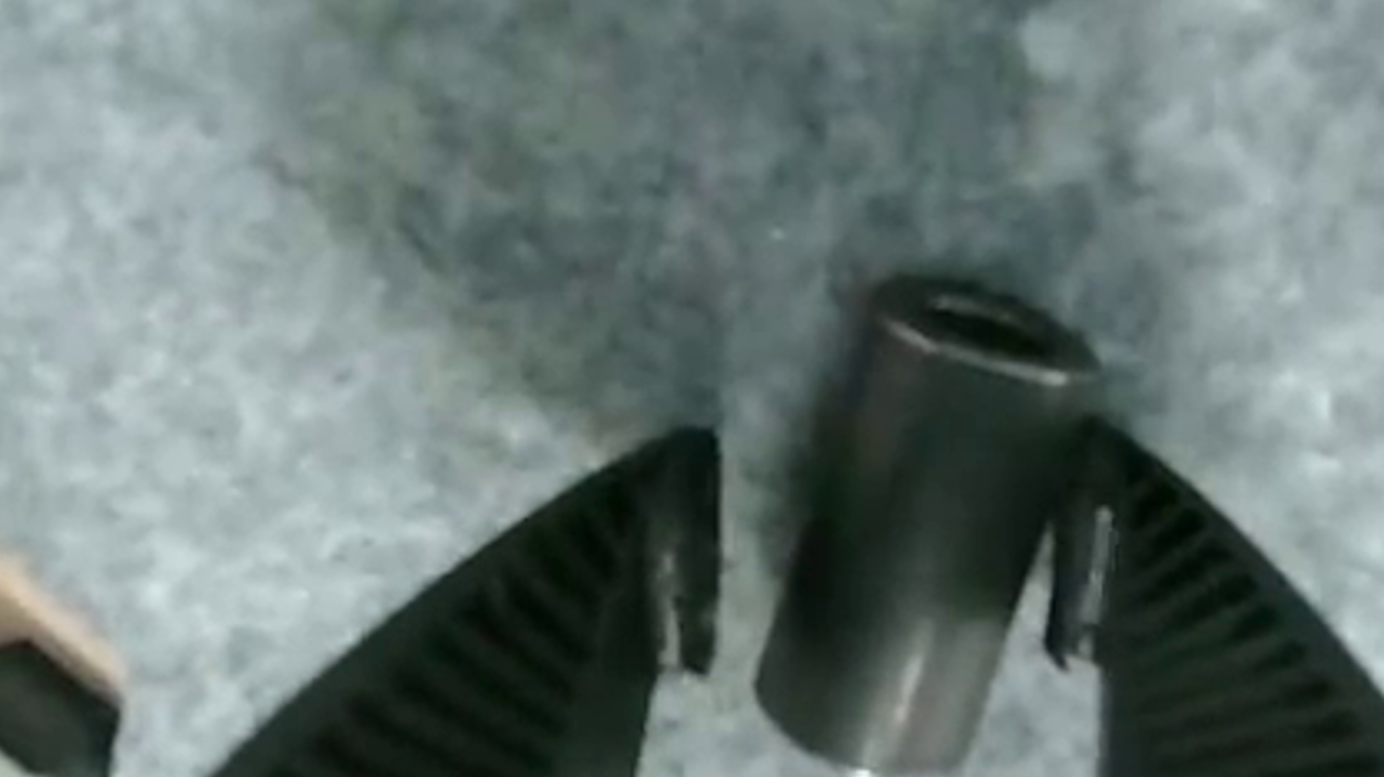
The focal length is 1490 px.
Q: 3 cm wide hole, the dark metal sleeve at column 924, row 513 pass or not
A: Yep.
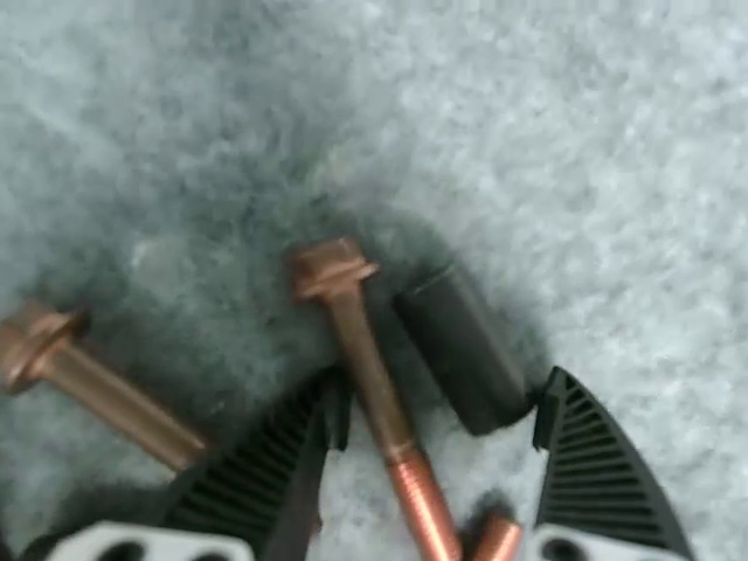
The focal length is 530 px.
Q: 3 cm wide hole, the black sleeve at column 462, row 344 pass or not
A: Yep.
